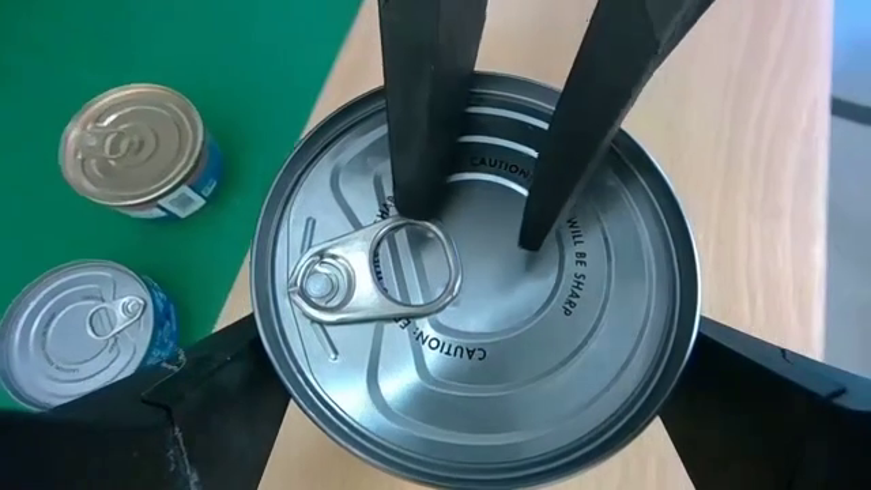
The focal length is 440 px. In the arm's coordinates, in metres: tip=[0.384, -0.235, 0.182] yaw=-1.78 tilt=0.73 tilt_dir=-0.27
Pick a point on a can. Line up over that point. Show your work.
Can: at (140, 154)
Where the gripper would land: (476, 321)
Gap right in the picture ≈ -0.187 m
Gap up in the picture ≈ 0.130 m
Picture right, in the arm's axes = (cos(yaw), sin(yaw)) = (cos(-1.78), sin(-1.78)) = (-0.208, -0.978)
Picture up, in the arm's axes = (-sin(yaw), cos(yaw)) = (0.978, -0.208)
Move = gap right × picture right + gap up × picture up = -0.187 × (-0.208, -0.978) + 0.130 × (0.978, -0.208) = (0.166, 0.156) m
Target = tip + move = (0.384, -0.235) + (0.166, 0.156) = (0.550, -0.079) m
Length of the move = √(0.166² + 0.156²) = 0.228 m
Lined up to begin with (within 0.02 m)? 0.228 ≥ 0.02, so no
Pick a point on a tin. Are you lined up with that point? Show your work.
Tin: at (89, 325)
Where the gripper would land: (476, 321)
Gap right in the picture ≈ -0.201 m
Gap up in the picture ≈ 0.026 m
Picture right, in the arm's axes = (cos(yaw), sin(yaw)) = (cos(-1.78), sin(-1.78)) = (-0.208, -0.978)
Picture up, in the arm's axes = (-sin(yaw), cos(yaw)) = (0.978, -0.208)
Move = gap right × picture right + gap up × picture up = -0.201 × (-0.208, -0.978) + 0.026 × (0.978, -0.208) = (0.067, 0.191) m
Target = tip + move = (0.384, -0.235) + (0.067, 0.191) = (0.451, -0.044) m
Length of the move = √(0.067² + 0.191²) = 0.202 m
Lined up (within 0.02 m)? 0.202 ≥ 0.02, so no
